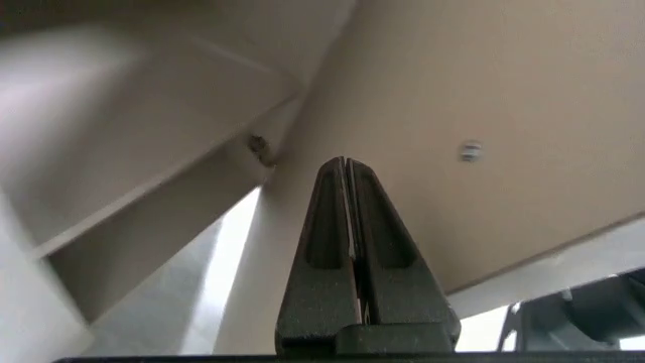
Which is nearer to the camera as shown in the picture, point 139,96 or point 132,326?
point 139,96

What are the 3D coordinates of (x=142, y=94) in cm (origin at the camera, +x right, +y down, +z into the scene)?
(-21.7, -11.0, 39.5)

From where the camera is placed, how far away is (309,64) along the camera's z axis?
52.6 cm

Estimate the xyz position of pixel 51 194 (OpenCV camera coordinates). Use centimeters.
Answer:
(-24.2, 0.8, 29.0)

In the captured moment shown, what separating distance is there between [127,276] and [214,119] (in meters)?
0.324

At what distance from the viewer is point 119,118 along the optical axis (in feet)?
1.188

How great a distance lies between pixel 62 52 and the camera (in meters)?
0.381

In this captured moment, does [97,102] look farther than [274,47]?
No

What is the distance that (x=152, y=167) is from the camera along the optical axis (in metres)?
0.346

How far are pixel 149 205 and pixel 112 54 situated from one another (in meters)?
0.293

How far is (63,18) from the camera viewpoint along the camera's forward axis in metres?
0.412

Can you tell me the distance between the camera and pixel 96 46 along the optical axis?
408 mm

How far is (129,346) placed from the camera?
0.592 m

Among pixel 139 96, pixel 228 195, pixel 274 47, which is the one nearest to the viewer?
pixel 139 96

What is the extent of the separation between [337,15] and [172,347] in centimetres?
64.9

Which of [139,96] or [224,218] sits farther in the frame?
[224,218]

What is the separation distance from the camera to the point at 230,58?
1.662 feet

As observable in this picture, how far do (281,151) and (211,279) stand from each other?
1.075 feet

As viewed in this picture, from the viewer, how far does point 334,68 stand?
1.630ft

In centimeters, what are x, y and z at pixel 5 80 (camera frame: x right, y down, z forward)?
(-32.0, -10.6, 32.8)

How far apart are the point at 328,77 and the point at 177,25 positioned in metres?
0.242

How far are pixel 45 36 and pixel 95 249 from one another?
0.325m

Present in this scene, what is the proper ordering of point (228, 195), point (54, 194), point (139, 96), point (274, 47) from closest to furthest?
1. point (54, 194)
2. point (139, 96)
3. point (274, 47)
4. point (228, 195)
